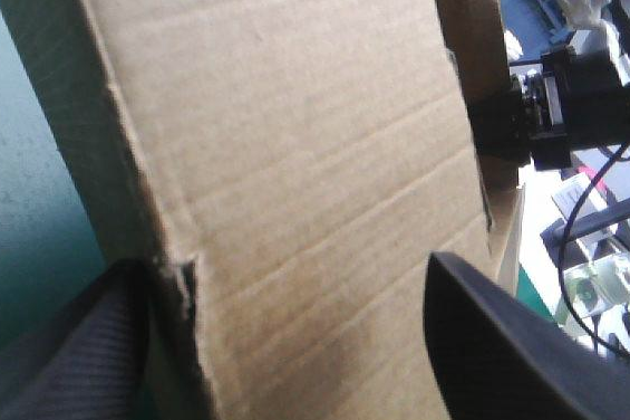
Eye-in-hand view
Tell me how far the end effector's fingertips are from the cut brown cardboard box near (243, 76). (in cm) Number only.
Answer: 4.8
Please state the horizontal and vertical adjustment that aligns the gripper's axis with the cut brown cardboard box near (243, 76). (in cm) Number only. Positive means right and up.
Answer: -0.9, 4.6
